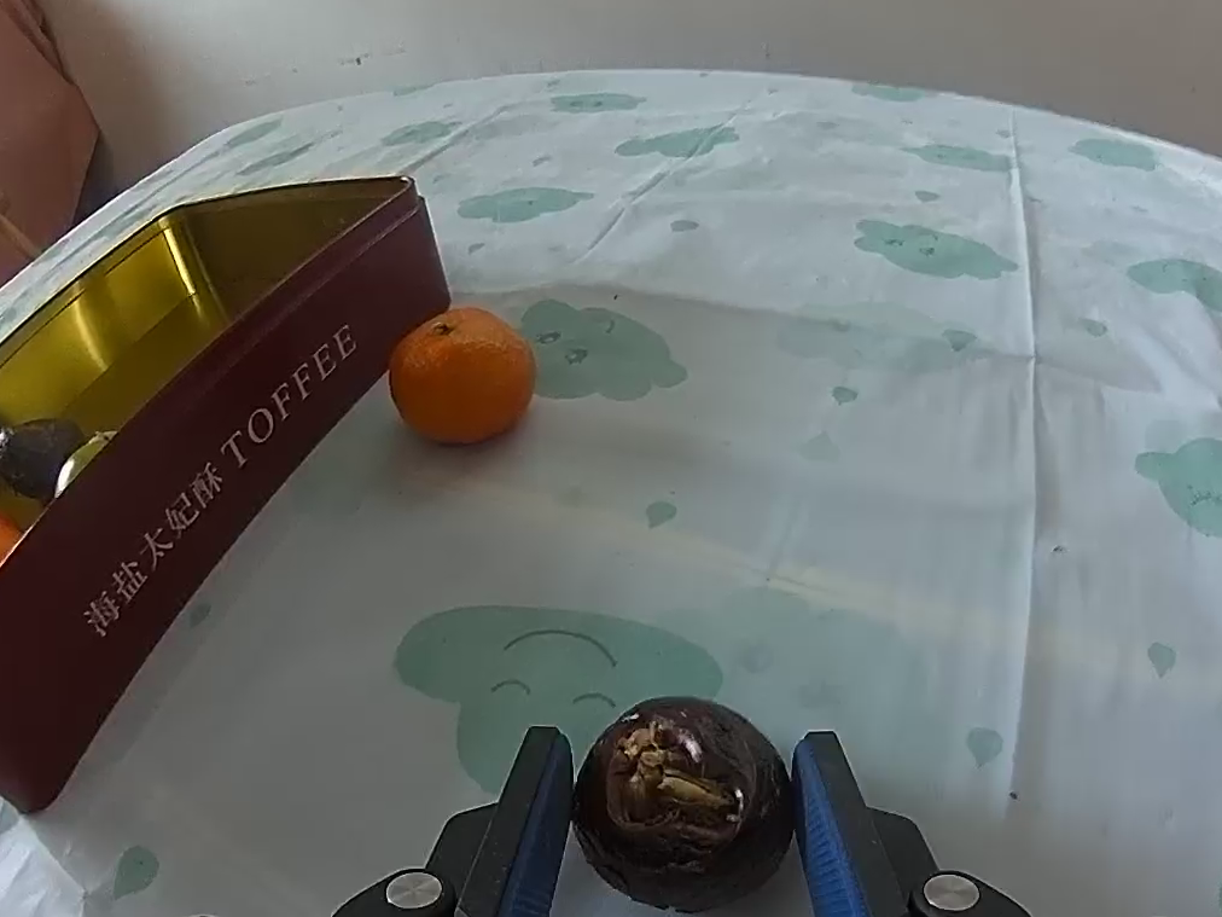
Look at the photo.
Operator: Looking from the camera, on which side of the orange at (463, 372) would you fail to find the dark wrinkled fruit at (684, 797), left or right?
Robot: Left
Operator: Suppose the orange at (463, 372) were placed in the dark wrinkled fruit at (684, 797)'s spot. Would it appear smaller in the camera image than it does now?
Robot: No
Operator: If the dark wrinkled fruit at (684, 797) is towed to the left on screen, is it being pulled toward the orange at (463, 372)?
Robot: Yes
